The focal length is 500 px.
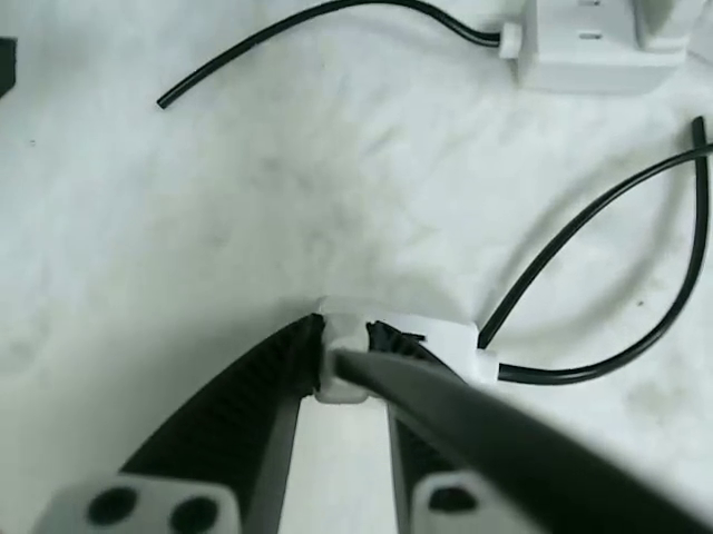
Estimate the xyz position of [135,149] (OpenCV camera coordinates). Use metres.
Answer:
(-0.078, -0.040, 0.184)

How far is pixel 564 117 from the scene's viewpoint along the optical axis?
0.176 m

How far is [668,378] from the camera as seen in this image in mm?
161

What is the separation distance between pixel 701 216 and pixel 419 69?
0.352ft

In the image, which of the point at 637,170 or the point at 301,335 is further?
the point at 637,170

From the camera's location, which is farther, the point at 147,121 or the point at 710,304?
the point at 147,121

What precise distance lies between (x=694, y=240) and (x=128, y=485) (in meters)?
0.176

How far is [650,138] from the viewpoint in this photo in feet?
0.569

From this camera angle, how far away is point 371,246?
0.173 m

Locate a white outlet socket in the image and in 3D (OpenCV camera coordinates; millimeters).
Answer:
(585, 50), at (74, -67, 161)

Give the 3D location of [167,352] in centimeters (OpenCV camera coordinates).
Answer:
(-6.0, 3.0, 16.8)

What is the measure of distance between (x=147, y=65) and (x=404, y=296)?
130mm

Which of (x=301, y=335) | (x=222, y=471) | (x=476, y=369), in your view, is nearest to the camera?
(x=222, y=471)

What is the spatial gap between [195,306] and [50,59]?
4.50 inches

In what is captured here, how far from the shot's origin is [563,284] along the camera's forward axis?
0.167m

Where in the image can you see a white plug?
(345, 337)

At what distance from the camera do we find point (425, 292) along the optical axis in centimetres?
16.9

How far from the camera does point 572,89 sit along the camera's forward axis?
0.579ft

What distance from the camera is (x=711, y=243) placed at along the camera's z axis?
0.545 feet
